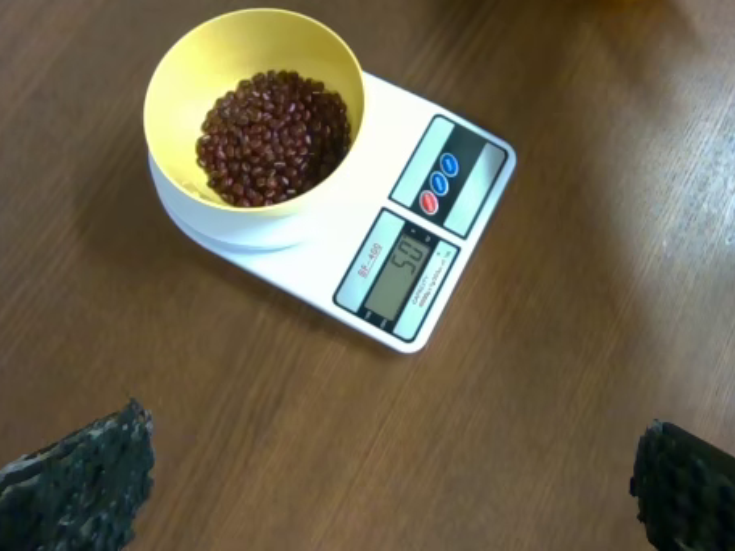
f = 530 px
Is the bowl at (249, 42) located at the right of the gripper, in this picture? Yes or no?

No

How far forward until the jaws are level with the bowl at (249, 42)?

In the gripper's forward direction, the gap from the tips to the bowl at (249, 42) measures 262mm.

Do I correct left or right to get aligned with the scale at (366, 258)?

From the hand's current position, the scale at (366, 258) is to the left.

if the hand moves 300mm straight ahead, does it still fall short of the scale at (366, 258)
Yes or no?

No

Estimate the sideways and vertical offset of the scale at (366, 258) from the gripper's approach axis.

The sideways and vertical offset from the gripper's axis to the scale at (366, 258) is 22mm left and 67mm down.

